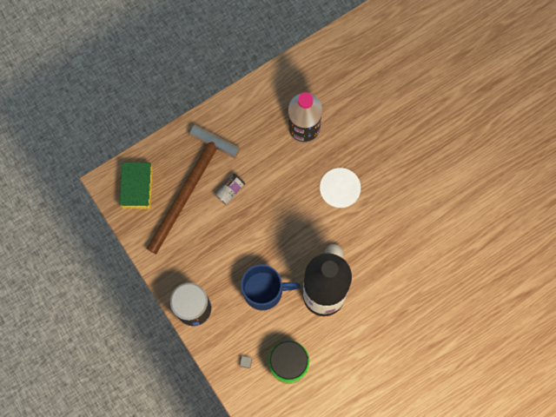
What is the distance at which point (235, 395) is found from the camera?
2026 mm

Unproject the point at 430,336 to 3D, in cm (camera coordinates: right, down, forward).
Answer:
(31.3, 26.3, 205.0)

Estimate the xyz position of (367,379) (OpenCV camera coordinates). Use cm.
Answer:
(18.3, 34.8, 203.1)

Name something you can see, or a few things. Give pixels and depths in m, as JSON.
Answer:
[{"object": "mug", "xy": [264, 287], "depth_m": 2.074}]

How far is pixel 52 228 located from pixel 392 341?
1182 mm

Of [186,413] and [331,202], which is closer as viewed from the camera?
[331,202]

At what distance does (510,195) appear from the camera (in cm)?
211.8

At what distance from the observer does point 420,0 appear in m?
2.226

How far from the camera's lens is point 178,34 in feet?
9.686

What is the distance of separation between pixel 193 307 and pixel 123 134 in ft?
3.434

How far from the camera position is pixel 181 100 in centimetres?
290.4

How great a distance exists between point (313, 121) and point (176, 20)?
108.3 cm

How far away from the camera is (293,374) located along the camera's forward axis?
1.940m

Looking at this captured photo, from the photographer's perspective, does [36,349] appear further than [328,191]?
Yes

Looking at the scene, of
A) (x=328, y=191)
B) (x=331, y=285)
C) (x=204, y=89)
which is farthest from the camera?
(x=204, y=89)

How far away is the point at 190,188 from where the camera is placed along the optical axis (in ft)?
6.908

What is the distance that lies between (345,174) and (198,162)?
31.4cm

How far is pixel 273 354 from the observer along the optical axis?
6.396 ft
